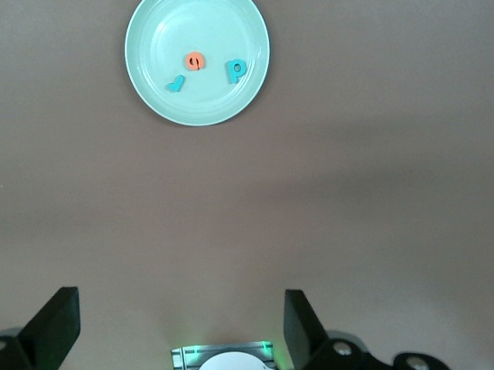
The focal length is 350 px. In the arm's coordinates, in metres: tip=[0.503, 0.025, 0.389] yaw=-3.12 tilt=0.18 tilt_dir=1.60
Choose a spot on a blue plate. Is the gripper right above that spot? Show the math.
Blue plate: pixel (200, 14)
Spot straight below the gripper: (198, 135)
Offset right in the picture ≈ 0.007 m
Offset up in the picture ≈ 0.171 m
Picture right, in the arm's axes = (cos(yaw), sin(yaw)) = (cos(-3.12), sin(-3.12)) = (-1.000, -0.022)
Picture up, in the arm's axes = (-sin(yaw), cos(yaw)) = (0.022, -1.000)
Move = offset right × picture right + offset up × picture up = 0.007 × (-1.000, -0.022) + 0.171 × (0.022, -1.000) = (-0.003, -0.171) m
New position = tip + move = (0.503, 0.025) + (-0.003, -0.171) = (0.500, -0.146) m
Length of the move = √((-0.003)² + (-0.171)²) = 0.171 m
Lined up (within 0.02 m)? 0.171 ≥ 0.02, so no
